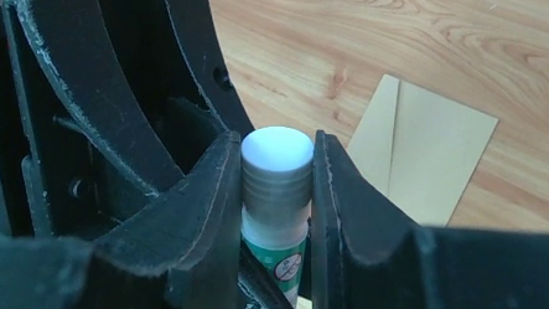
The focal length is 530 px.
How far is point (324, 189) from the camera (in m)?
0.107
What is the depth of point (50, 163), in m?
0.149
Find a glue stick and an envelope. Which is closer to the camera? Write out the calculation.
Glue stick: pixel (276, 145), depth ≈ 14.0 cm
Envelope: pixel (423, 135), depth ≈ 46.9 cm
Depths: 14.0 < 46.9
Answer: glue stick
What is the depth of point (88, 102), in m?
0.137
